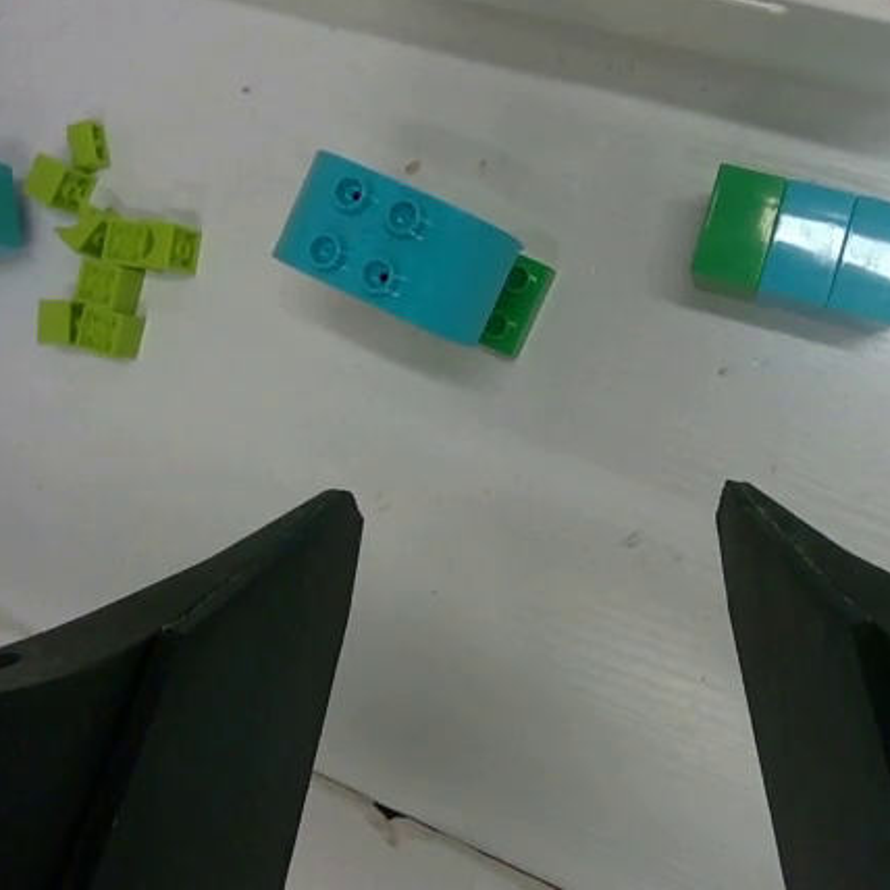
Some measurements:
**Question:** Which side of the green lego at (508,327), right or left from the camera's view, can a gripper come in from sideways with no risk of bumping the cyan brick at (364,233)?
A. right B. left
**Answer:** A. right

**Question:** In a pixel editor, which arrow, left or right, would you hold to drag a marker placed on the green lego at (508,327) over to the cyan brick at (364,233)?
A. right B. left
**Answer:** B. left

